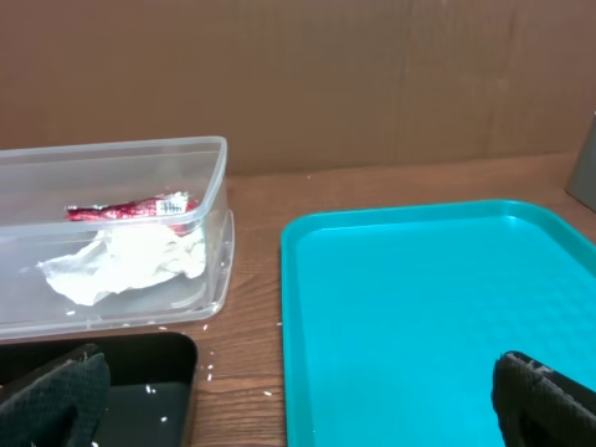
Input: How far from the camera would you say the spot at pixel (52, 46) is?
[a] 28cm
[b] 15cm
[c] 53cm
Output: c
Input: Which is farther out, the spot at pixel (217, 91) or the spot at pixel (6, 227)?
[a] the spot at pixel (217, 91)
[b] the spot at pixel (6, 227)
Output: a
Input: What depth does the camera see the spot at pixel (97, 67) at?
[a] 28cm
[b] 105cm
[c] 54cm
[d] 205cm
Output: c
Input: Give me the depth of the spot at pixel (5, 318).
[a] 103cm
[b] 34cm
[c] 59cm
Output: b
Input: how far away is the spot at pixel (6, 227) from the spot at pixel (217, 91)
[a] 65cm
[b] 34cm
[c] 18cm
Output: b
